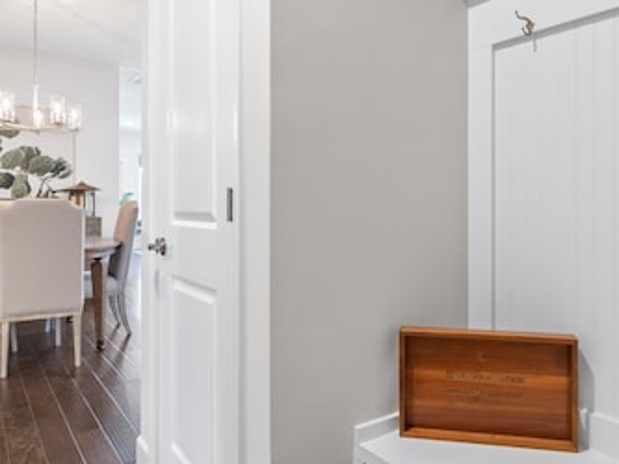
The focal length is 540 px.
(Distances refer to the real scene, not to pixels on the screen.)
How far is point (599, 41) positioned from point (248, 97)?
0.86 meters

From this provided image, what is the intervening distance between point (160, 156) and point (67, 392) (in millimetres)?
1789

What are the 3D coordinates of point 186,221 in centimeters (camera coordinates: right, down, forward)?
(-38, -4, 180)

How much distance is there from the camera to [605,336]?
1.26 metres

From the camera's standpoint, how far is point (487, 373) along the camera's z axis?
1355 millimetres

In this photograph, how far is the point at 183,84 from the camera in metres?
1.81

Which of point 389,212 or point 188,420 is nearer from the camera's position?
point 389,212

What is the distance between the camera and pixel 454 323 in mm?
1565

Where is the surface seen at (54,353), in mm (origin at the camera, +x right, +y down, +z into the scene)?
(-1688, 798, 4001)

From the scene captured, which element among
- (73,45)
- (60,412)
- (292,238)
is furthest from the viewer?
(73,45)

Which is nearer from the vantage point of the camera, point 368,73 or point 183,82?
point 368,73

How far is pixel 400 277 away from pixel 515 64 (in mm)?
668

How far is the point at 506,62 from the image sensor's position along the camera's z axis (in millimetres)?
1430

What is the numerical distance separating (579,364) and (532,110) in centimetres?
67

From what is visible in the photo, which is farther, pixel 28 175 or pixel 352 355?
pixel 28 175

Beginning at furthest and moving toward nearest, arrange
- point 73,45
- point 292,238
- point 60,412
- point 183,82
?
point 73,45 > point 60,412 > point 183,82 > point 292,238

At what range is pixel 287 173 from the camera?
4.18 ft

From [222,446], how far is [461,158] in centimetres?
103

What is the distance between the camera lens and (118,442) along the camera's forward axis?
2.54 m

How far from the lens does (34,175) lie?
5.98 m

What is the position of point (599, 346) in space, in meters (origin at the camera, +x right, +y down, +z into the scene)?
(0.71, 0.28, 1.28)

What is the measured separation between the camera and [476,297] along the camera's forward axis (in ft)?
5.13

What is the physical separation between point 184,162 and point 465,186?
2.95 ft
